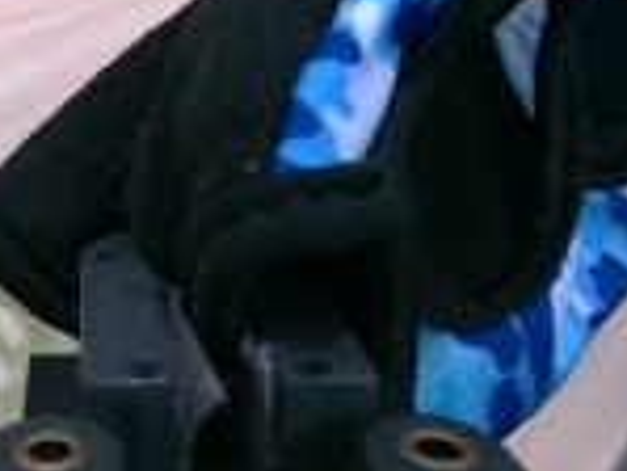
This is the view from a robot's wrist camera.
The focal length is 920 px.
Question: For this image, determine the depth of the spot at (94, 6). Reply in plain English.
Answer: The distance from the camera to the spot at (94, 6) comes out to 33.8 centimeters.

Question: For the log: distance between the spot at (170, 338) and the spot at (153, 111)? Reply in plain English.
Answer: A straight line from the spot at (170, 338) to the spot at (153, 111) would be 2.5 centimeters long.

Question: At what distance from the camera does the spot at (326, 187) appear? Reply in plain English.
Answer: The distance from the camera to the spot at (326, 187) comes out to 8.3 centimeters.

